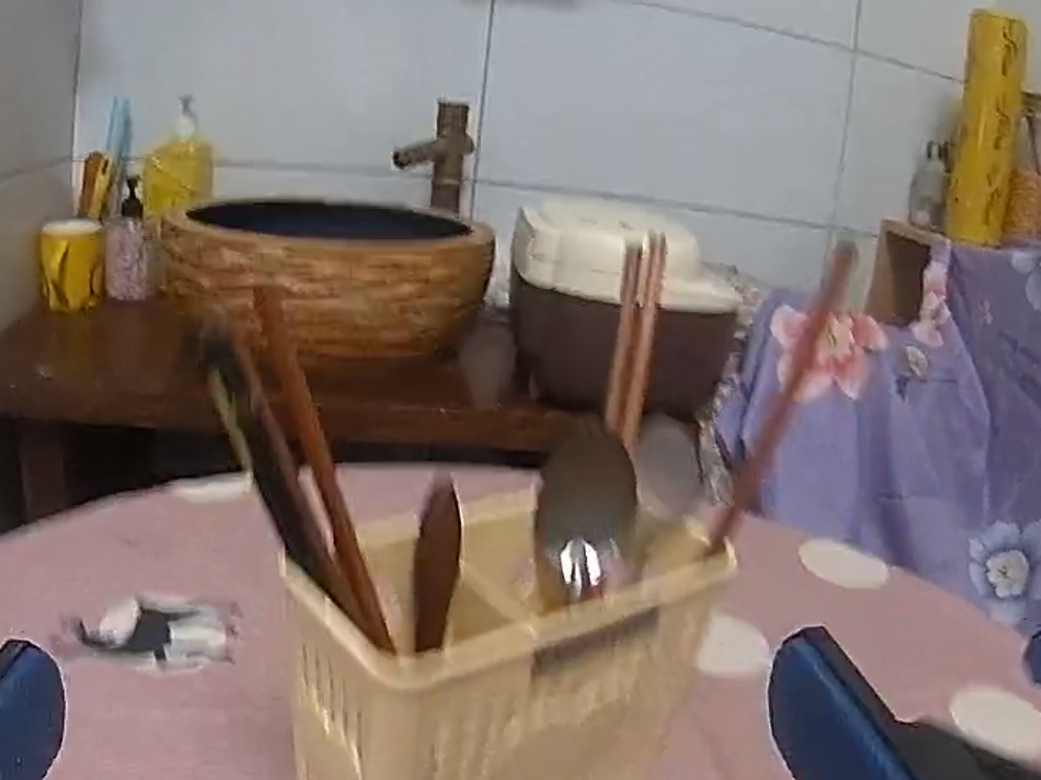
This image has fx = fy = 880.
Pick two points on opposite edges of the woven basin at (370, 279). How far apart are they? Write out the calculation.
Actual span ≈ 34.3 cm
Edges: (165, 270), (484, 288)
Apparent span = √((484 - 165)² + (288 - 270)²) = 320 px
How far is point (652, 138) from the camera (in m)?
1.25
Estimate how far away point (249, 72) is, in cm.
117.4
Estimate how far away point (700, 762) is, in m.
0.40
